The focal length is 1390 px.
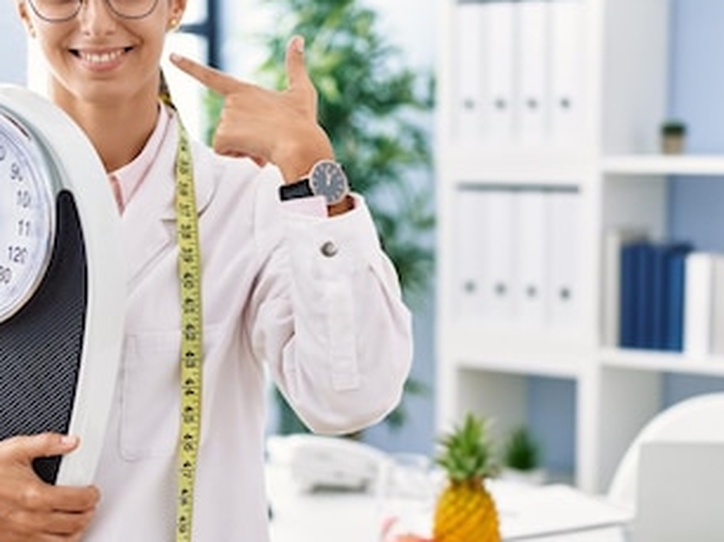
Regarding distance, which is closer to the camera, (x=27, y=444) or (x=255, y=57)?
(x=27, y=444)

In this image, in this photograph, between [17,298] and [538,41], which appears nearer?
[17,298]

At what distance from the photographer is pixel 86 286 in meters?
1.12

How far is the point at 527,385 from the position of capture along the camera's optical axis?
4.01m

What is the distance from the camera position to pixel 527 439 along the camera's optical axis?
3.72 meters

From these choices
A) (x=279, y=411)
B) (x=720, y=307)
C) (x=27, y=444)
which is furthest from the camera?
(x=279, y=411)

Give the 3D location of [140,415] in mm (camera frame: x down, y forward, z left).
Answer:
(131, 1253, 200)

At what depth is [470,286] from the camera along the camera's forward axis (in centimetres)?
362

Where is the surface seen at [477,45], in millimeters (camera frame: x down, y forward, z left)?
(-567, 3541, -291)

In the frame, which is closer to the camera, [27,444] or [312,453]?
[27,444]

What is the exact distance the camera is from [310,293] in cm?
122

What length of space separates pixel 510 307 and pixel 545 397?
0.55m

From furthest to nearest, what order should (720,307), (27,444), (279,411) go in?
(279,411), (720,307), (27,444)

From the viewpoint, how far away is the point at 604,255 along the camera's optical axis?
11.3 feet

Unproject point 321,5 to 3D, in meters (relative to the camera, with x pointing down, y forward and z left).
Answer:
(-0.71, 3.77, 0.11)

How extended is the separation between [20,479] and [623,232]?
101 inches

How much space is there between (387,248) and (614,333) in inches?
27.6

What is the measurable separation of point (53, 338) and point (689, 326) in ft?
8.15

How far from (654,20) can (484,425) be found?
1834 mm

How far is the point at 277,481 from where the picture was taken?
2591mm

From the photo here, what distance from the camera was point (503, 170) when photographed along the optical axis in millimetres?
3532

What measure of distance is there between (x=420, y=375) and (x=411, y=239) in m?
0.42

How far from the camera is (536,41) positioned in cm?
345
